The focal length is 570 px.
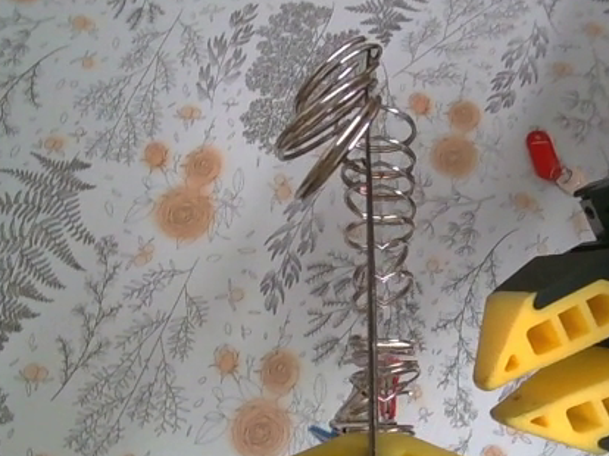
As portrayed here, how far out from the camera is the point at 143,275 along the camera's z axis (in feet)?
1.43

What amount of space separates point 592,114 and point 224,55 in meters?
0.32

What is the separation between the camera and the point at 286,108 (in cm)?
48.7

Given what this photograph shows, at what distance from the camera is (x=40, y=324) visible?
1.397ft

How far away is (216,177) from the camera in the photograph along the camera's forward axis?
465 mm

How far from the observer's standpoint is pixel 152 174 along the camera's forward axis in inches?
18.38

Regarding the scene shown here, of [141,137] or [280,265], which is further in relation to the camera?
[141,137]

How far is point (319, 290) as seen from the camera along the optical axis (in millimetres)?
430

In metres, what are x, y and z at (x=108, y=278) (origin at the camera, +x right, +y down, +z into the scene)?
(-0.144, 0.038, 0.437)

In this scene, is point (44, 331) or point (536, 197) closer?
point (44, 331)

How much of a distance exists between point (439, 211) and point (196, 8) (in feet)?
0.92

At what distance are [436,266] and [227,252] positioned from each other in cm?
16.0

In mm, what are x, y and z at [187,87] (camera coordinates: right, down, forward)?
(-97, -117, 495)

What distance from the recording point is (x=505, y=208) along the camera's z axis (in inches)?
17.72

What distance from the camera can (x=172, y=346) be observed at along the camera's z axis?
16.43 inches

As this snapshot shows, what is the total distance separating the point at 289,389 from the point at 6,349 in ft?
0.66

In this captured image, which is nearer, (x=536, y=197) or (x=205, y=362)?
(x=205, y=362)
